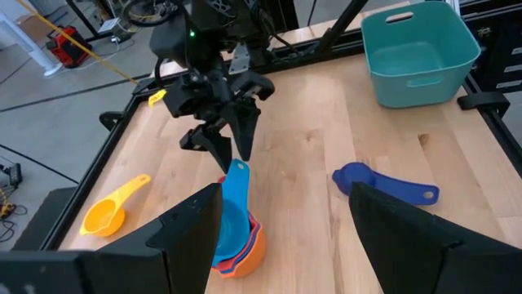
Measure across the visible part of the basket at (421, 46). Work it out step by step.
True span ≈ 17.4 cm
Opposite edges: (369, 67), (475, 41)
Apparent span = √((475 - 369)² + (67 - 41)²) = 109 px
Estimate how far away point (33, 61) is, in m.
4.386
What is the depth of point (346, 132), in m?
0.443
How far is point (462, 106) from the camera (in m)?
0.402
